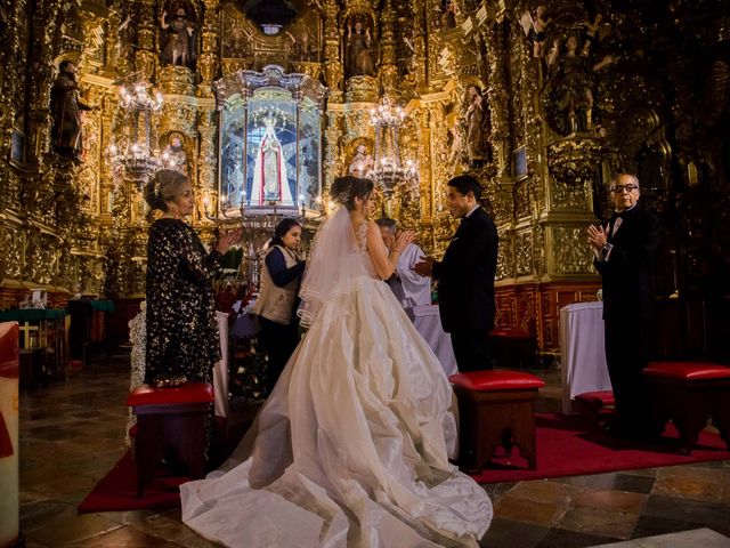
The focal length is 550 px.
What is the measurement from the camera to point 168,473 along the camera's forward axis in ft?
11.1

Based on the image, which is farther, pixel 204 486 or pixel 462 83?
pixel 462 83

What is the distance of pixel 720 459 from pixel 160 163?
9.92 meters

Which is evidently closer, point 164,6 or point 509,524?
point 509,524

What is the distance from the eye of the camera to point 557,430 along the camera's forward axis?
4.40m

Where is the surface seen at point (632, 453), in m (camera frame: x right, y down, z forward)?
(1.78, 1.19, 3.66)

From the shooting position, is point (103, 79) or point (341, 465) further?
point (103, 79)

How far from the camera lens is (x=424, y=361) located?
129 inches

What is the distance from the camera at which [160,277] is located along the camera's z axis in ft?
10.5

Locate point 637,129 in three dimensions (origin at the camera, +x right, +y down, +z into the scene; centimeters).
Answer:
(424, -225, 857)

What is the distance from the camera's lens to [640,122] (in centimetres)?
855

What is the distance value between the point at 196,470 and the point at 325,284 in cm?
127

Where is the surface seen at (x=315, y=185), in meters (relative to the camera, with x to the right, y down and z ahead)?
(-1.22, -2.17, 13.52)

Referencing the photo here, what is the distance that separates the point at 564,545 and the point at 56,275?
1003cm

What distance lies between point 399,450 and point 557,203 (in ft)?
22.1

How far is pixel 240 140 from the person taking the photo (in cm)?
1342

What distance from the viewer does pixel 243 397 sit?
631 cm

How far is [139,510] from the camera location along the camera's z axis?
2.76m

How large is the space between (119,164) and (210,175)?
7.34 ft

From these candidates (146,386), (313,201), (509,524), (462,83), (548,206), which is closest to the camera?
(509,524)

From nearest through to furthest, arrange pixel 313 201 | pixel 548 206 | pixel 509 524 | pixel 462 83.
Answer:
pixel 509 524 < pixel 548 206 < pixel 462 83 < pixel 313 201

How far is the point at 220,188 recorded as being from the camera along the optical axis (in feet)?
43.0

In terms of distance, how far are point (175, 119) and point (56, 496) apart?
11.5m
